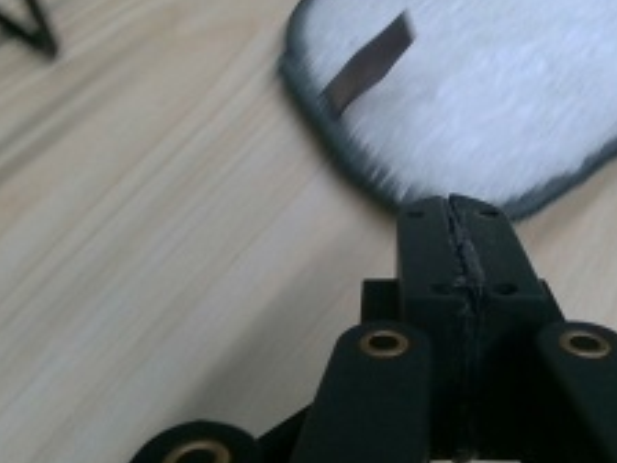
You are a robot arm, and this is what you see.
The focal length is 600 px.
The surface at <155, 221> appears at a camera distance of 15.4 cm.
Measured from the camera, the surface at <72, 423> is 13.4 cm away.
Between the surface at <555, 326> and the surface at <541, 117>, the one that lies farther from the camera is the surface at <541, 117>.
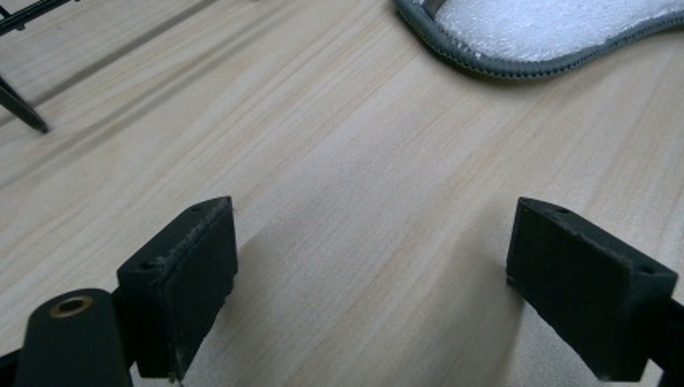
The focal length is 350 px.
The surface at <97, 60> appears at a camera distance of 14.6 cm.
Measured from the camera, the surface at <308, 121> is 13.0 cm away.
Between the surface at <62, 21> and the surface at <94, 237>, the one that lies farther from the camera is the surface at <62, 21>.
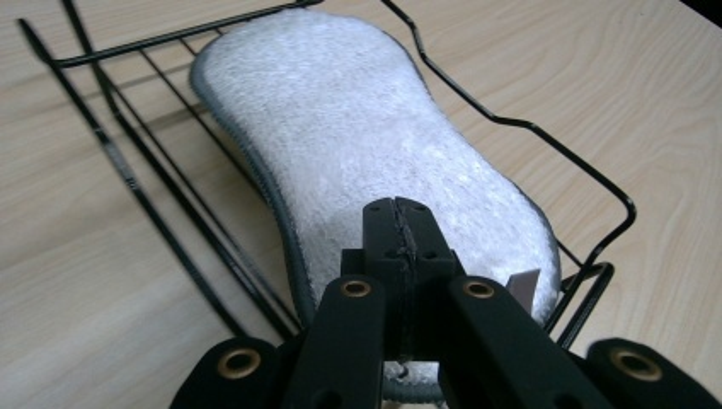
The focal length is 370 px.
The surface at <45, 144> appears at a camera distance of 15.7 cm.
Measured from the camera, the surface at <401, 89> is 15.3 cm away.
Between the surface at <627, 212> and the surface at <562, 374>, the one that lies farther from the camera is the surface at <627, 212>.
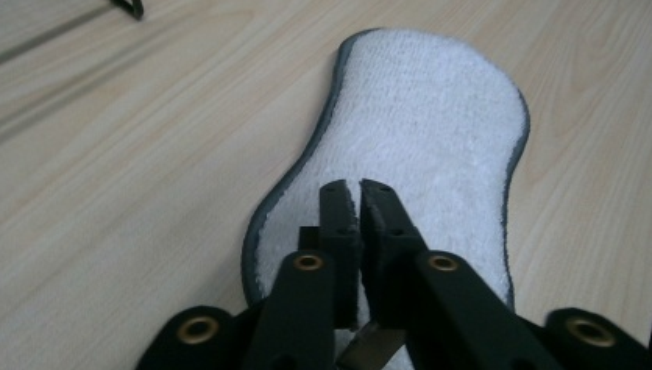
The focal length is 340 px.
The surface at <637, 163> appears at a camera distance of 18.4 cm.
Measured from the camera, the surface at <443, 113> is 16.2 cm away.
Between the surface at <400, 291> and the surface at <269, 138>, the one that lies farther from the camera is the surface at <269, 138>.
